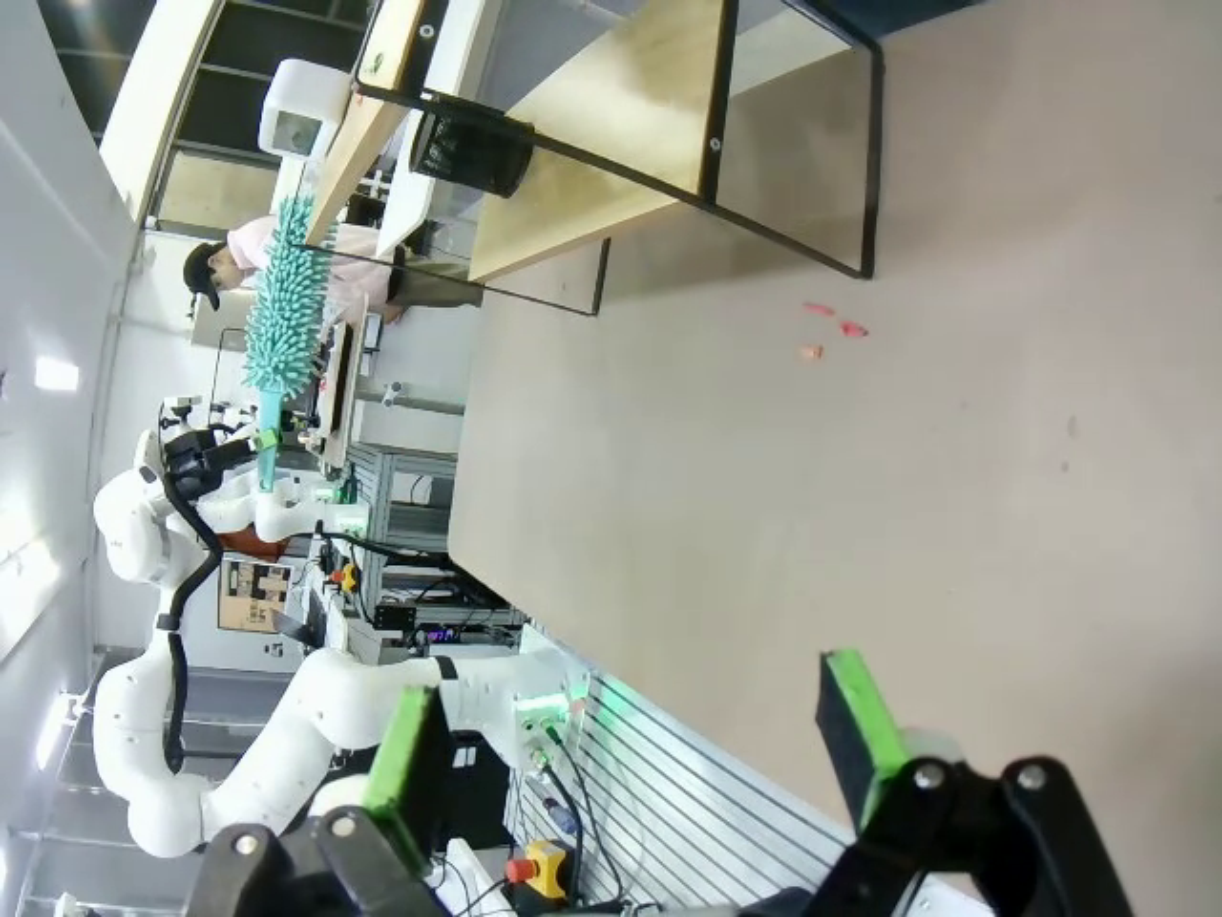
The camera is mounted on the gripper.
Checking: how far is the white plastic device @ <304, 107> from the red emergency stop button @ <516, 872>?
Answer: ~103.5 centimeters.
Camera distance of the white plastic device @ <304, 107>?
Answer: ~50.2 centimeters.
